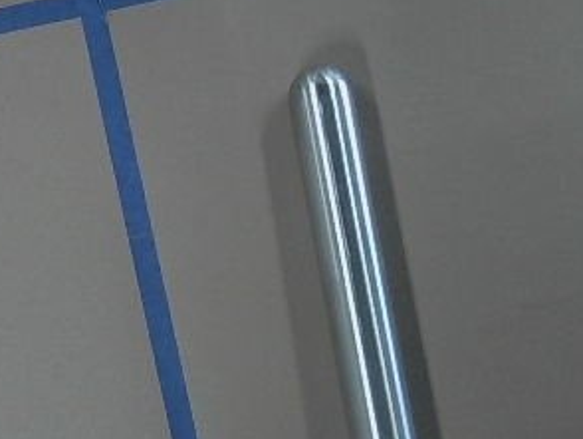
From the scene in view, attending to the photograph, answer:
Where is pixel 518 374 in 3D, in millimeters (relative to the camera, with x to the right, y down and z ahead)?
(88, 61, 381)

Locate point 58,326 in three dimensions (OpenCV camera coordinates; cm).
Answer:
(-9.0, 4.2, 35.2)

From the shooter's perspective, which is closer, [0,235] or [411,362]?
[0,235]

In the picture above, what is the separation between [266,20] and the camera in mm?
359

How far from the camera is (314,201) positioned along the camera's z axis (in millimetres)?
353

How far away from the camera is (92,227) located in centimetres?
35.2

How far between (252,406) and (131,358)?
0.167 feet

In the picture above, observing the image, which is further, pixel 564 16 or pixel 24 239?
pixel 564 16

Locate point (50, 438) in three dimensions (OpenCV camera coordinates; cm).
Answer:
(-9.4, 8.5, 35.4)

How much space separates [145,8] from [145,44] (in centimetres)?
1.4

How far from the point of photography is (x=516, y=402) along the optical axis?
38.1 cm

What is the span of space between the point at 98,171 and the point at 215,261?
57mm

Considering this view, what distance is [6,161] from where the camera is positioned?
346 millimetres

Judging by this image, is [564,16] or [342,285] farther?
[564,16]

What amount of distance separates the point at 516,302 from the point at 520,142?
0.207 feet

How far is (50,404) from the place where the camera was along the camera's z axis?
353 millimetres

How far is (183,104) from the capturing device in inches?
14.00

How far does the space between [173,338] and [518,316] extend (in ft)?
0.45

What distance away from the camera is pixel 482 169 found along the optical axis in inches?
14.75

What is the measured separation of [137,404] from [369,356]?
9.1 cm

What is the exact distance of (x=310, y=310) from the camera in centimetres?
36.7
